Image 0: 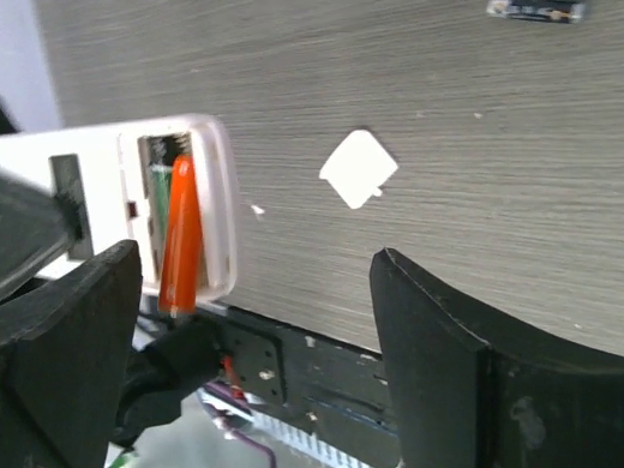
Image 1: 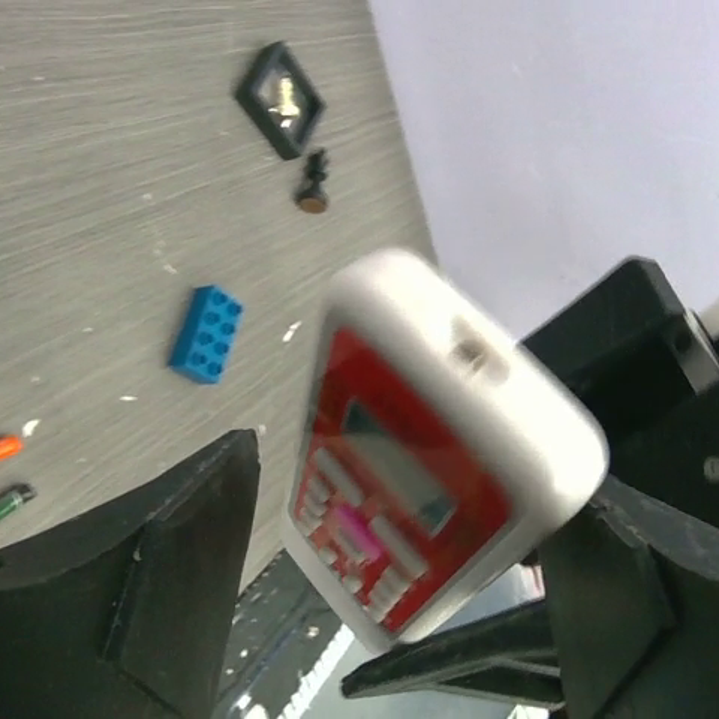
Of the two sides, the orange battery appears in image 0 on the left.
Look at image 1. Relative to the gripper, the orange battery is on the left.
